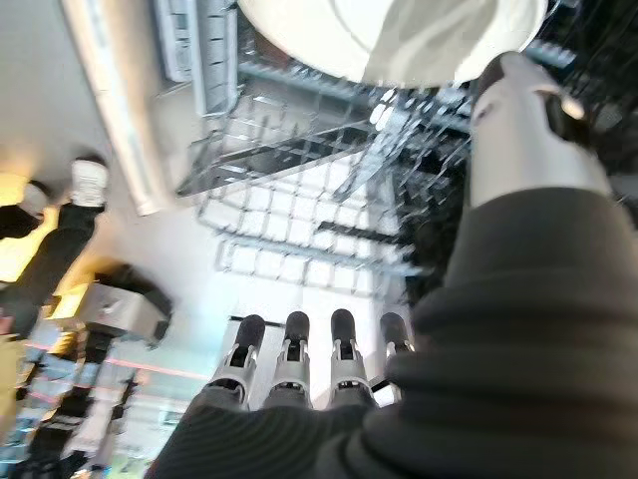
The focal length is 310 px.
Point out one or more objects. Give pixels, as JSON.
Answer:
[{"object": "plate", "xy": [379, 36]}, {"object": "wire rack", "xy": [298, 200]}]

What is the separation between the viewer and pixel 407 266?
41.0 centimetres
